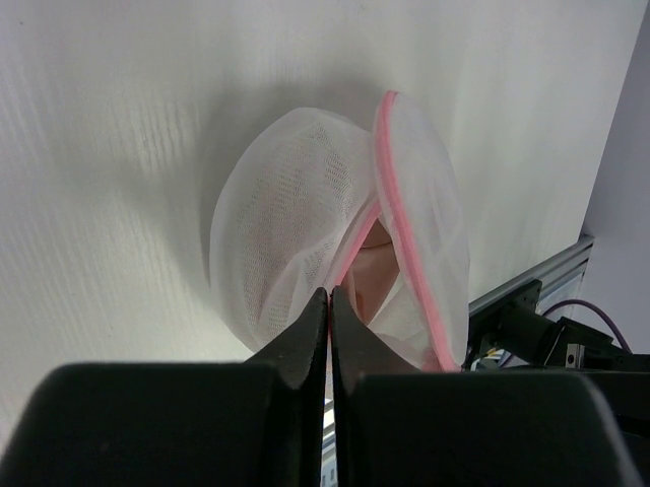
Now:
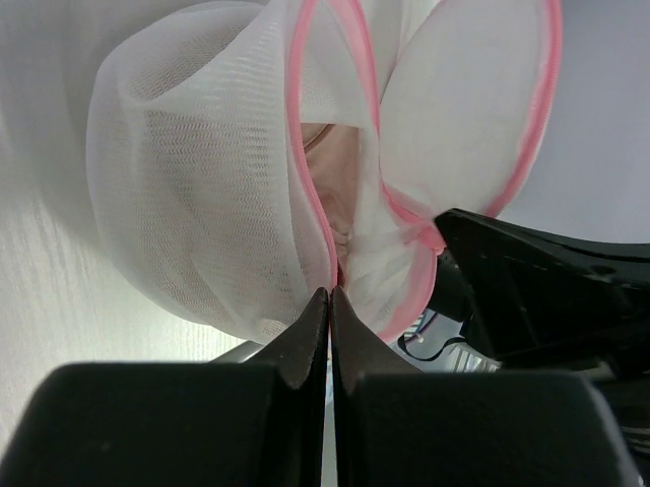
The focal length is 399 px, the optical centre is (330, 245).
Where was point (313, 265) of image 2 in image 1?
hidden
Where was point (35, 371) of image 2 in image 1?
hidden
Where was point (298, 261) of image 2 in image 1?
hidden
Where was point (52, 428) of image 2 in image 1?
on the gripper
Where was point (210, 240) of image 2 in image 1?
hidden
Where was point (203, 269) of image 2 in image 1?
hidden
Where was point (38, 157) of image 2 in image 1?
[190, 282]
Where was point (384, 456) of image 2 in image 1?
on the gripper
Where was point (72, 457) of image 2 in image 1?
on the gripper
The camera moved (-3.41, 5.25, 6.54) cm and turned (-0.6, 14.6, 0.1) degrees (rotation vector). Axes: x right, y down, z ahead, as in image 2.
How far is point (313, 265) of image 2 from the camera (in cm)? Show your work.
In image 1: hidden, so can't triangulate
Depth ≈ 14.9 cm
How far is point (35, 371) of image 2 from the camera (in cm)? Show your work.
In image 1: hidden, so can't triangulate
Depth ≈ 17.2 cm
